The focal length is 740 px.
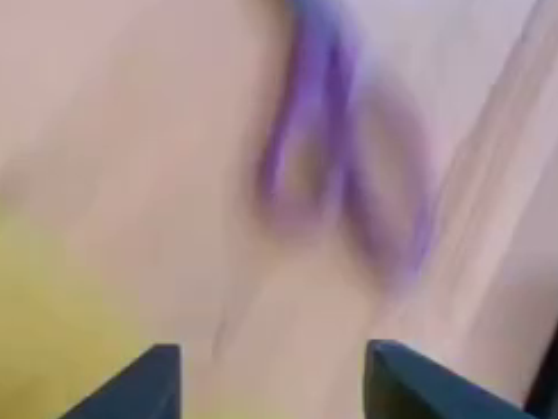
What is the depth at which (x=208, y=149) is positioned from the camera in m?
0.28

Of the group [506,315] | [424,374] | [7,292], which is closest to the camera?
[424,374]

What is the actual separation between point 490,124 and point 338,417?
16.3 cm

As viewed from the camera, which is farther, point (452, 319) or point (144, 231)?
point (452, 319)

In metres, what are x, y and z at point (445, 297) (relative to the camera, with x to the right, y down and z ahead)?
(0.071, 0.039, 0.331)

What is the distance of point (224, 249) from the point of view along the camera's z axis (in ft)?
0.90

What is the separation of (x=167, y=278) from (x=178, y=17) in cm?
9.9

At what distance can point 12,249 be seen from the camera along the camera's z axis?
0.23 metres

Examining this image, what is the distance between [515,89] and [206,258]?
0.640 feet

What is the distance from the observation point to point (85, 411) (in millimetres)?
78

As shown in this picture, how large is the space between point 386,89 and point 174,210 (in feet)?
0.39

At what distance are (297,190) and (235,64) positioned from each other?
5.4 centimetres

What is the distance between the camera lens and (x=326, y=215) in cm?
30.2

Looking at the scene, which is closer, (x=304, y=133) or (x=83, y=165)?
(x=83, y=165)

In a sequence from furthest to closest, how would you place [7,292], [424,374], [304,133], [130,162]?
[304,133], [130,162], [7,292], [424,374]

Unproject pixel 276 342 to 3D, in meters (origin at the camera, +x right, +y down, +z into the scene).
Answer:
(-0.002, 0.050, 0.279)

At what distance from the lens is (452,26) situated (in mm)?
363

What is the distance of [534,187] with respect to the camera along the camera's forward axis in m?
0.38

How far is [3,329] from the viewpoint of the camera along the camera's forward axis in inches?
8.76

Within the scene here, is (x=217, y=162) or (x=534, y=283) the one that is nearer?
(x=217, y=162)

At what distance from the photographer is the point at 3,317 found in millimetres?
223

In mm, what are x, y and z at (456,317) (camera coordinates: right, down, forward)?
(76, 48, 334)

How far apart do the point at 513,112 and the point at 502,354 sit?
0.12 meters
